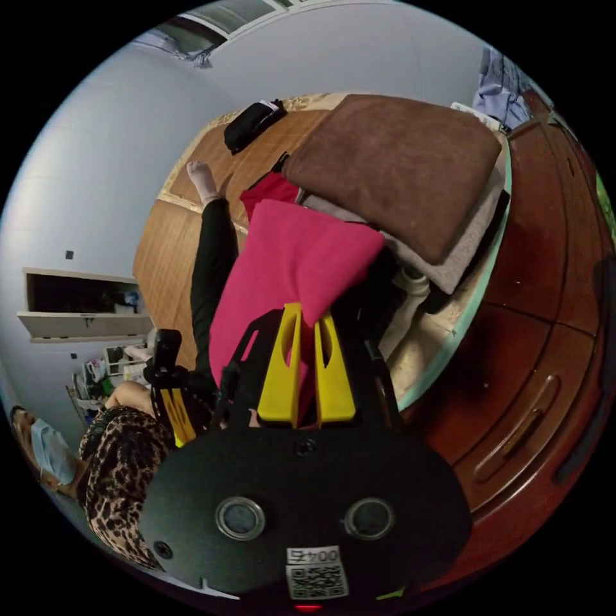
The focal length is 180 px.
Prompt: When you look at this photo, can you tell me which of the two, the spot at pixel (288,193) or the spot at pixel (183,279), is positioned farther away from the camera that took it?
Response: spot at pixel (183,279)

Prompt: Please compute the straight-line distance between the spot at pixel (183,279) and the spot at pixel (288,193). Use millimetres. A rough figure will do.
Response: 759

